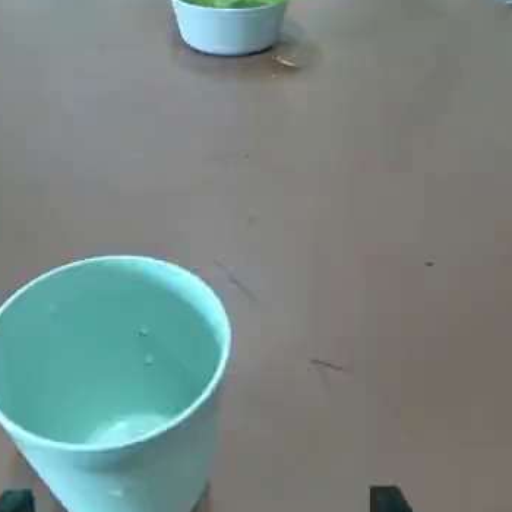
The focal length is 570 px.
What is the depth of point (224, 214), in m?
0.359
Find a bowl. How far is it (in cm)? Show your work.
Pixel: (212, 29)
Edges: (176, 19), (280, 31)
Size in pixels = sqrt((280 - 176)^2 + (31 - 19)^2) = 105 px
True size ≈ 10.2 cm
Depth = focal length * true size / size in pixels = 570 * 10.2 / 105 = 55.4 cm
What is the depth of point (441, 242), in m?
0.341
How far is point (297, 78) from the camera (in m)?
0.513
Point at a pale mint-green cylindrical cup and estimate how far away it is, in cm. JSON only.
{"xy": [101, 362], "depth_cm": 22.0}
